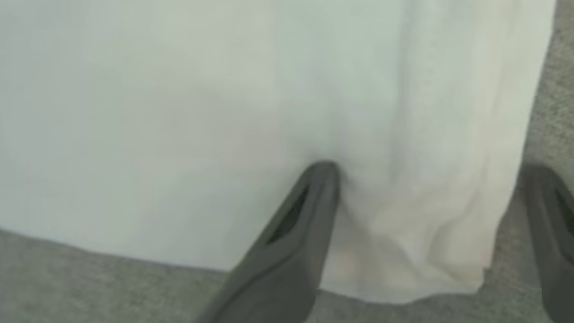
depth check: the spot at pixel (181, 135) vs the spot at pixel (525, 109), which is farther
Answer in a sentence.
That's the spot at pixel (181, 135).
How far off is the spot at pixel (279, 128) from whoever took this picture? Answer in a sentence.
I'd say 3.9 inches.
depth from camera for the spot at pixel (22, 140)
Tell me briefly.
Maybe 4.5 inches.
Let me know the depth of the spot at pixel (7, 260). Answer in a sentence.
The spot at pixel (7, 260) sits about 5.2 inches away.
